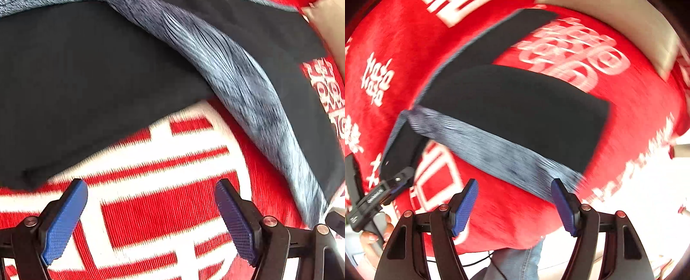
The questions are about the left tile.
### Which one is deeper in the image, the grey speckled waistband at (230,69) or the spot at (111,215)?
The grey speckled waistband at (230,69).

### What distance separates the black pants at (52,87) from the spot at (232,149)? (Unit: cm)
Approximately 17.4 cm.

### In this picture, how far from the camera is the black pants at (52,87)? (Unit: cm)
Approximately 14.4 cm.

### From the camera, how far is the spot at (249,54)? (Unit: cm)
Approximately 16.6 cm.

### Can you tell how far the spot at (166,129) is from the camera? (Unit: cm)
Approximately 16.9 cm.

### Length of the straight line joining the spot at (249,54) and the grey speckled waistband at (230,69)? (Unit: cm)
Approximately 2.7 cm.

